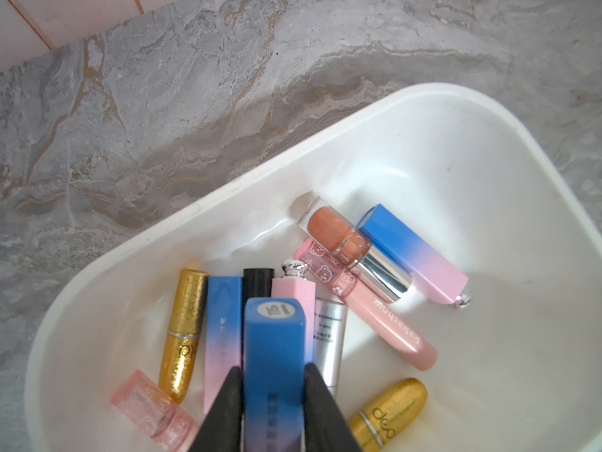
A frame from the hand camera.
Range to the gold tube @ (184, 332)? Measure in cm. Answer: Approx. 14.0 centimeters.
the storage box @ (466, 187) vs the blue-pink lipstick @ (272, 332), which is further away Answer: The storage box.
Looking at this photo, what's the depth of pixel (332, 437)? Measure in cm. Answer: Approx. 6.1 centimeters.
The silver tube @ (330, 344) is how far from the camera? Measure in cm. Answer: Approx. 15.1 centimeters.
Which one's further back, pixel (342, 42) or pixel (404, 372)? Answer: Pixel (342, 42).
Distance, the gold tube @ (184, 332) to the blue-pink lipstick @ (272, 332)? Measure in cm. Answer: Approx. 9.5 centimeters.
